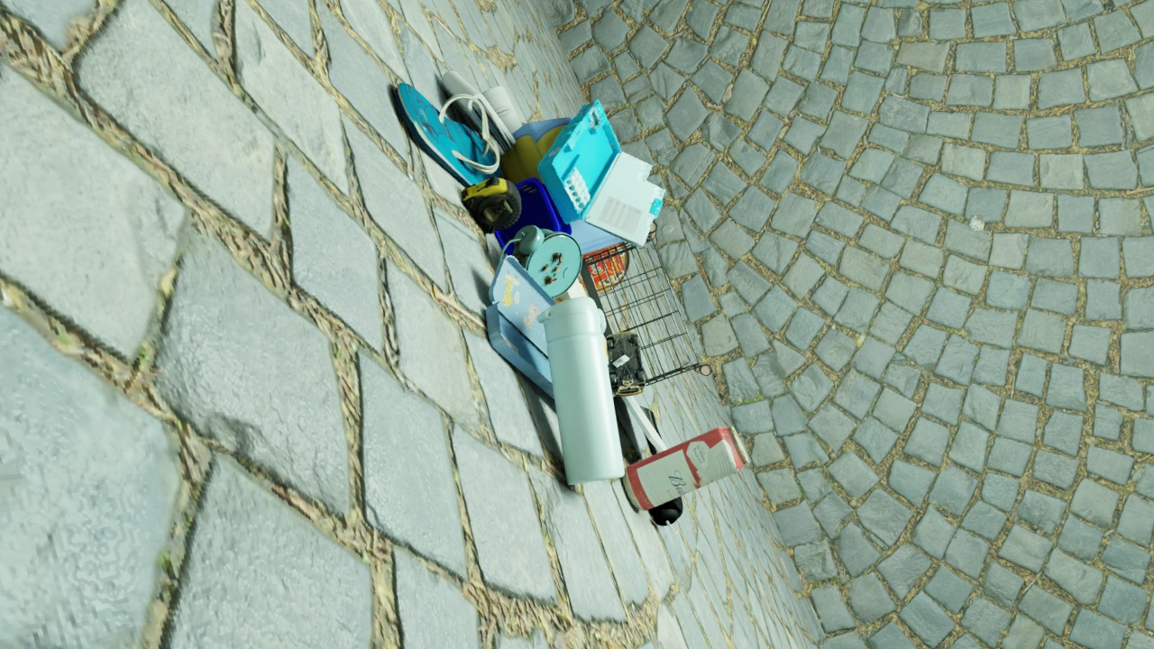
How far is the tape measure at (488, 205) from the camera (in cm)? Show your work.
Edge pixels: (469, 212), (519, 192)
Physical span ≈ 6.8 cm
Span in the image = √((519 - 469)² + (212 - 192)²) = 54 px
Focal length ≈ 830 px
Distance from the camera = focal length × physical span / span in the image = 830 × 6.8 / 54 = 104.5 cm
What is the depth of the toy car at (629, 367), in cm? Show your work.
Edge pixels: (620, 332), (631, 395)
Physical span ≈ 8.4 cm
Span in the image = √((631 - 620)² + (395 - 332)²) = 64 px
Distance from the camera = focal length × physical span / span in the image = 830 × 8.4 / 64 = 108.9 cm
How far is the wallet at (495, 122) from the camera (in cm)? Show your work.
Edge pixels: (446, 71), (510, 148)
Physical span ≈ 14.3 cm
Span in the image = √((510 - 446)² + (148 - 71)²) = 100 px
Distance from the camera = focal length × physical span / span in the image = 830 × 14.3 / 100 = 118.7 cm
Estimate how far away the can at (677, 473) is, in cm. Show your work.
Edge pixels: (627, 493), (742, 444)
Physical span ≈ 17.4 cm
Span in the image = √((742 - 627)² + (493 - 444)²) = 125 px
Distance from the camera = focal length × physical span / span in the image = 830 × 17.4 / 125 = 115.5 cm
